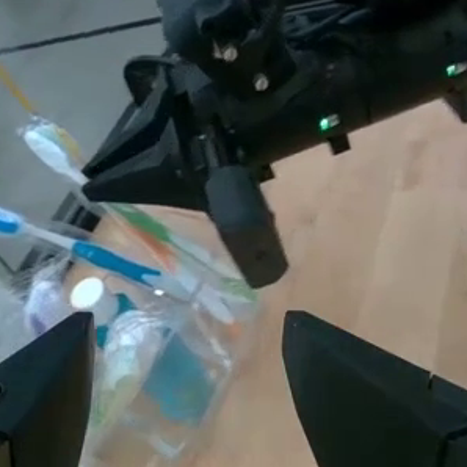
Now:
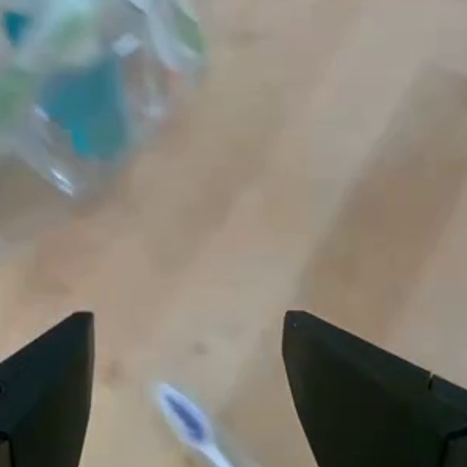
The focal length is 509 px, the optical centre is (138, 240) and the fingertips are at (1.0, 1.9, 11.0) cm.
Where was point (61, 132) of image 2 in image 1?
[153, 408]
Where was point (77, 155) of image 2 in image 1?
[174, 423]
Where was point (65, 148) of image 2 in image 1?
[159, 418]
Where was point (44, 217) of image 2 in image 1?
out of view
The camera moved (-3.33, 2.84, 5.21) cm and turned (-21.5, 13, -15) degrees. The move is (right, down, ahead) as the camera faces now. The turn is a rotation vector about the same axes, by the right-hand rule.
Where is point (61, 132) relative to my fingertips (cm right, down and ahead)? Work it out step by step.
Same point in image 1: (153, 408)
Lens distortion: small
Corrected for the turn = (153, 408) rotated by (21.5, -13, 15) degrees = (20, 197)
Parallax in y = 197 − 132 = 65 px
Pixels from centre = 197 − 240 = -43 px
Depth = (focal length × move down − pixels from centre × move ahead) / parallax = (509 × 2.84 − (-43) × 5.21) / 65 = (1445.56 − (-224.03)) / 65 = 1669.59 / 65 = 25.7 cm
Right of the camera = (x − centre x) × depth / focal length = (61 − 138) × 25.7 / 509 = -3.9 cm
Down from the camera = (y − centre y) × depth / focal length = (132 − 240) × 25.7 / 509 = -5.5 cm
Offset = (right, down, depth) − fingertips = (-3.9, -5.5, 25.7) − (1.0, 1.9, 11.0) = (-4.9, -7.4, 14.7) cm
Would the fingertips close on that exact spot? no
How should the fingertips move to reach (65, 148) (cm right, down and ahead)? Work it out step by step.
Same point in image 1: (159, 418)
Lens distortion: small
Corrected for the turn = (159, 418) rotated by (21.5, -13, 15) degrees = (23, 208)
Parallax in y = 208 − 148 = 60 px
Pixels from centre = 208 − 240 = -32 px
Depth = (focal length × move down − pixels from centre × move ahead) / parallax = (509 × 2.84 − (-32) × 5.21) / 60 = (1445.56 − (-166.72)) / 60 = 1612.28 / 60 = 26.9 cm
Right of the camera = (x − centre x) × depth / focal length = (65 − 138) × 26.9 / 509 = -3.9 cm
Down from the camera = (y − centre y) × depth / focal length = (148 − 240) × 26.9 / 509 = -4.9 cm
Offset = (right, down, depth) − fingertips = (-3.9, -4.9, 26.9) − (1.0, 1.9, 11.0) = (-4.9, -6.8, 15.9) cm
Would the fingertips close on that exact spot? no
